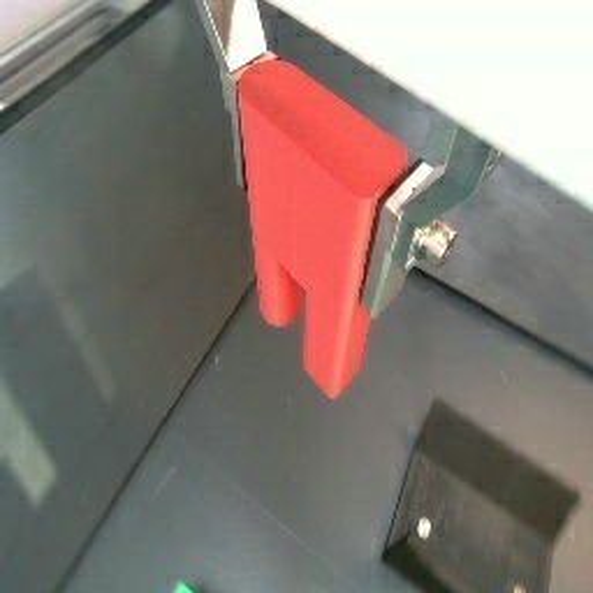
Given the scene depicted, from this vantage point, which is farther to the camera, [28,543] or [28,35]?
[28,35]

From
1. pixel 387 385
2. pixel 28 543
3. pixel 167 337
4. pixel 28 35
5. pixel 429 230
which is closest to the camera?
pixel 429 230

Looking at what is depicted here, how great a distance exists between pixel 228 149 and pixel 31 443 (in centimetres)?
26.4

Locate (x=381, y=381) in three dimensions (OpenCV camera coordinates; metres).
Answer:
(0.091, 0.061, 0.361)

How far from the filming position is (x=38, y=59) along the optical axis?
25.94 inches

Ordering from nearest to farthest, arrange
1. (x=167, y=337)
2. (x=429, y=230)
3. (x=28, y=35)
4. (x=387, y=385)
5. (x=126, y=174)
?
(x=429, y=230) → (x=126, y=174) → (x=167, y=337) → (x=387, y=385) → (x=28, y=35)

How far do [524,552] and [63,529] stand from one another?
36.5 centimetres

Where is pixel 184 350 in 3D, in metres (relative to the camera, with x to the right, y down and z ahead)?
(-0.101, 0.037, 0.347)

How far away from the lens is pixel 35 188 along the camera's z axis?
0.272m

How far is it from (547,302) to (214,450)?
0.349 m

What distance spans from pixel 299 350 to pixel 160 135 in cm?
20.5

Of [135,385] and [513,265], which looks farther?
[513,265]

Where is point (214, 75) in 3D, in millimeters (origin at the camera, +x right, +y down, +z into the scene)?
(-78, -174, 375)

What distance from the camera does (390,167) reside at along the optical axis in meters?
0.113

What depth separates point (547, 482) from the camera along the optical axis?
0.288m

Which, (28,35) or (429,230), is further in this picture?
(28,35)

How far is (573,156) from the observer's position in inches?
2.36

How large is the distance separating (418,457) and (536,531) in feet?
0.327

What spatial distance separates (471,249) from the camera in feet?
1.269

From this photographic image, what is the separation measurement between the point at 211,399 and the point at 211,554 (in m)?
0.101

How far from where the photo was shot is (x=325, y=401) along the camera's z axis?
0.351 metres

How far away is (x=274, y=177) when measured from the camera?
0.448 ft

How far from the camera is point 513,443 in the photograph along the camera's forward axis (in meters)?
0.335
